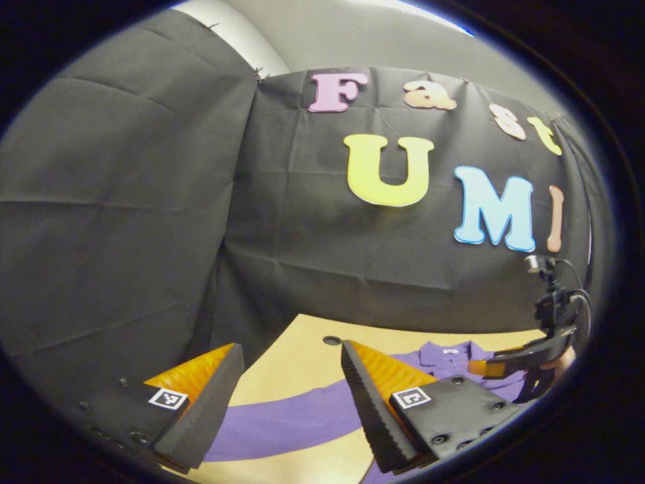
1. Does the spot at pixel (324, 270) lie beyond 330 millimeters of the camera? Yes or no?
Yes
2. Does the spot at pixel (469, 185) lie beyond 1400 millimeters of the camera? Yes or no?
No
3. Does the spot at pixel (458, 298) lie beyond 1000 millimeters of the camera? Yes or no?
No
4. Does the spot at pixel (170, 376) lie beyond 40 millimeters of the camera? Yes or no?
Yes
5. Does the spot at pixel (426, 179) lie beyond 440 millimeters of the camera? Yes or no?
Yes
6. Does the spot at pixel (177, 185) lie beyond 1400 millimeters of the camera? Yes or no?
No
